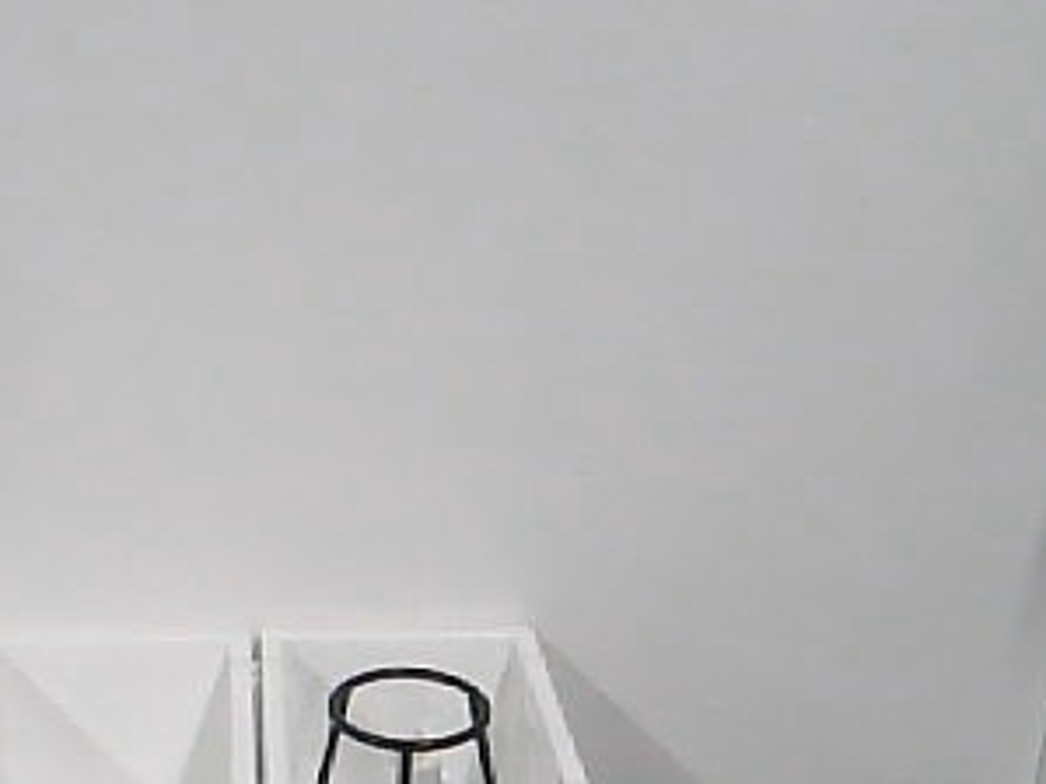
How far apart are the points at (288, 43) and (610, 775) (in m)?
0.446
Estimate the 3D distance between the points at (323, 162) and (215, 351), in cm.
11.1
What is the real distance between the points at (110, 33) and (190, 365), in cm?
16.8
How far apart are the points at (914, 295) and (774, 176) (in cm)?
10.4
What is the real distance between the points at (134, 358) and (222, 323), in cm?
4.9
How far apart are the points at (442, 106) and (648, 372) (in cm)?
17.7
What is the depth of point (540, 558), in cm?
95.0
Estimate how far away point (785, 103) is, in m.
0.861
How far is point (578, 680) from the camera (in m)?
0.982
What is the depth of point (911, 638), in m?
0.985
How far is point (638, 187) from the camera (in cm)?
87.0
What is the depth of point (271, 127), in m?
0.851
